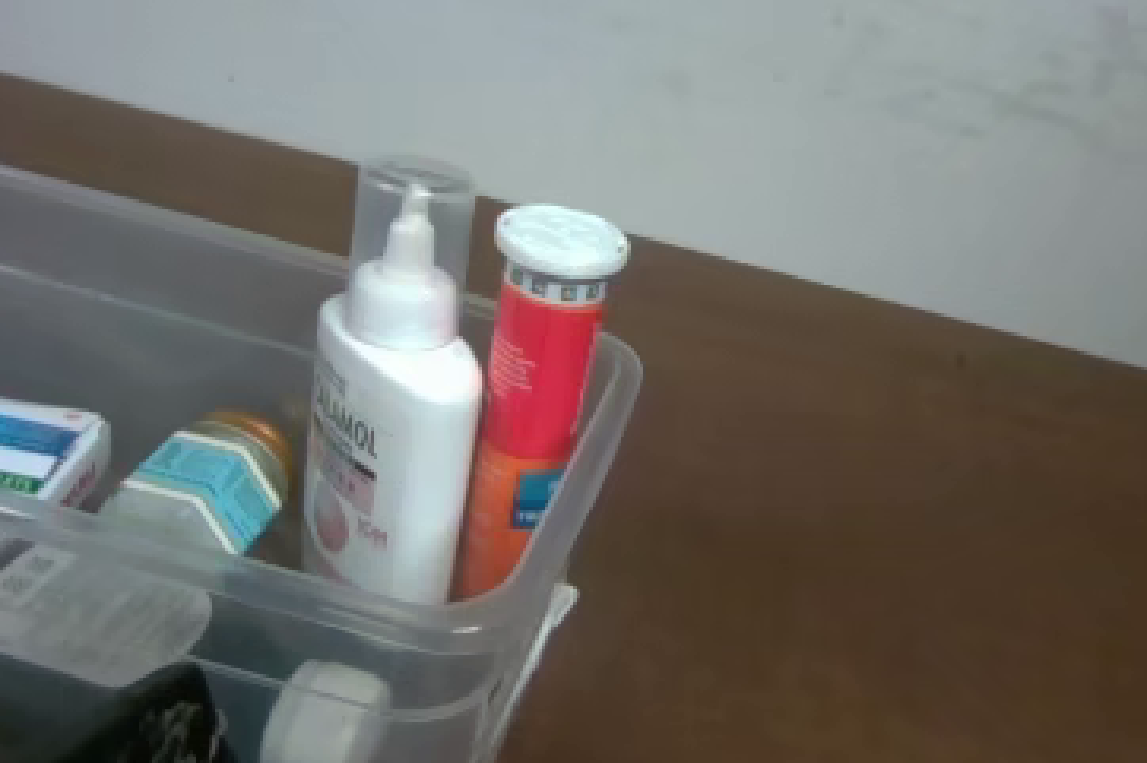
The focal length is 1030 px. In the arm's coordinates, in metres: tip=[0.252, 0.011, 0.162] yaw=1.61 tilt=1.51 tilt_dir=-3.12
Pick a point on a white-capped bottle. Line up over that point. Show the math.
White-capped bottle: at (394, 362)
Spot straight below the gripper: below the picture
Gap right in the picture ≈ -0.069 m
Gap up in the picture ≈ 0.168 m
Picture right, in the arm's axes = (cos(yaw), sin(yaw)) = (cos(1.61), sin(1.61)) = (-0.039, 0.999)
Picture up, in the arm's axes = (-sin(yaw), cos(yaw)) = (-0.999, -0.039)
Move = gap right × picture right + gap up × picture up = -0.069 × (-0.039, 0.999) + 0.168 × (-0.999, -0.039) = (-0.165, -0.075) m
New position = tip + move = (0.252, 0.011) + (-0.165, -0.075) = (0.087, -0.064) m
Distance to move = √((-0.165)² + (-0.075)²) = 0.181 m
Already lined up (within 0.02 m)? 0.181 ≥ 0.02, so no
